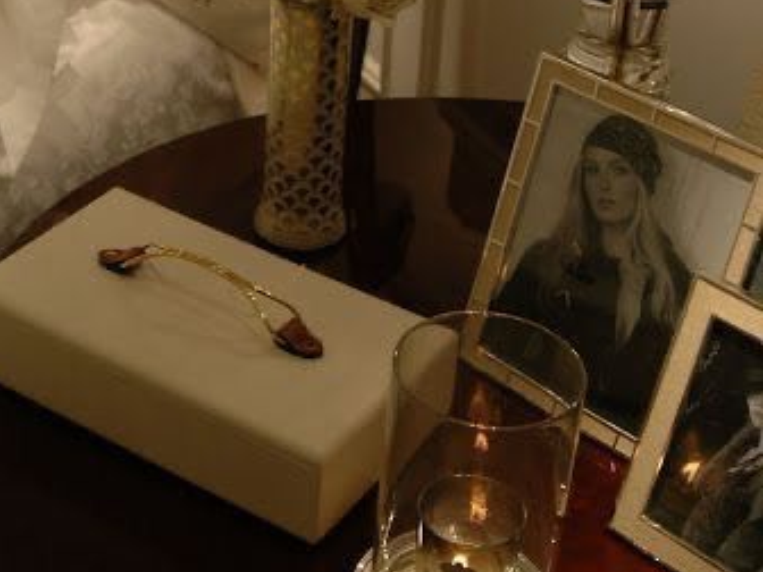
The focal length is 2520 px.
the cream leather box depth estimate (meters) = 1.66
depth to the patterned vase (meters) = 1.86
distance from pixel (500, 461) to the glass hurricane candle holder near (471, 493) (meters) = 0.05
straight-line distance the patterned vase near (305, 123) to the cream leather box near (194, 359) (meters) = 0.25
depth at the glass hurricane candle holder (meters) = 1.56
viewer distance to pixel (344, 377) (meters) = 1.65
distance pixel (307, 495) to pixel (344, 377) (meters) = 0.10
